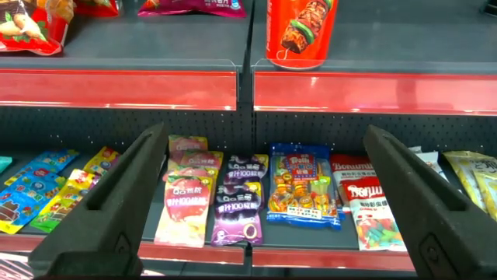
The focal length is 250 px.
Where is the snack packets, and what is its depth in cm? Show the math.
Location: (303, 187)
Edge pixels: (270, 184), (333, 188)
Size in the image = sqrt((333 - 270)^2 + (188 - 184)^2) = 63 px
Real size: about 15.1 cm
Distance from the camera = focal length * real size / size in the image = 250 * 15.1 / 63 = 59.9 cm
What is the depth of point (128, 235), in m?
0.082
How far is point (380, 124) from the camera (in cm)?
66.7
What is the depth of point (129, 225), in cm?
8.3
